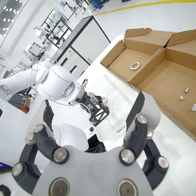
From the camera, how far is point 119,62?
0.612m

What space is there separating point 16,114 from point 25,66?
20.334 ft

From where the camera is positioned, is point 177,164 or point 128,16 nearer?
point 177,164

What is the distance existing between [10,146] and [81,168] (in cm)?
40.2

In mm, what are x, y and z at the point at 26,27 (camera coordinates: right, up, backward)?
(-3882, 3824, -4256)

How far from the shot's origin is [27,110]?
13.277 ft

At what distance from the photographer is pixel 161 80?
39.1 centimetres

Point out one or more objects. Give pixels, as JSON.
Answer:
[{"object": "clear plastic tray", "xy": [110, 87]}]

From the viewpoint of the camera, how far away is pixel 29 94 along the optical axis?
14.885ft

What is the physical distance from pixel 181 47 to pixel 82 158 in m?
0.521

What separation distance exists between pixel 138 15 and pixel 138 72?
96.23 inches

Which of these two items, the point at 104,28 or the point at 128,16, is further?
the point at 104,28

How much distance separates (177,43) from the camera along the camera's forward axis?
36.8cm

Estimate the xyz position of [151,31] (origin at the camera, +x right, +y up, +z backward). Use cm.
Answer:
(40.9, 51.2, -64.9)

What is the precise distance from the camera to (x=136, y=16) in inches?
75.97

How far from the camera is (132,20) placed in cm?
195.4

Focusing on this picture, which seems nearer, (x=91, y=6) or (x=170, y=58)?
(x=170, y=58)

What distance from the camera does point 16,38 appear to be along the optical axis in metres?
4.362
